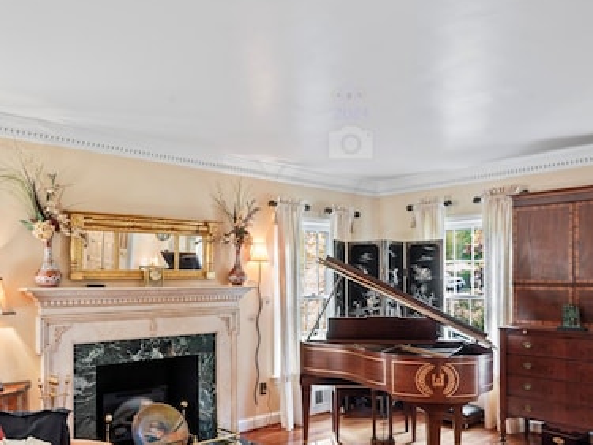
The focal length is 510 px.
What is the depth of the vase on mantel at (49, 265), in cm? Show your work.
Opposite edges: (50, 237), (50, 287)
Real span ≈ 36.8 cm
Span in pixels = 287 - 237 = 50 px
Depth = focal length · real span / span in pixels = 510 · 36.8 / 50 = 375.4 cm
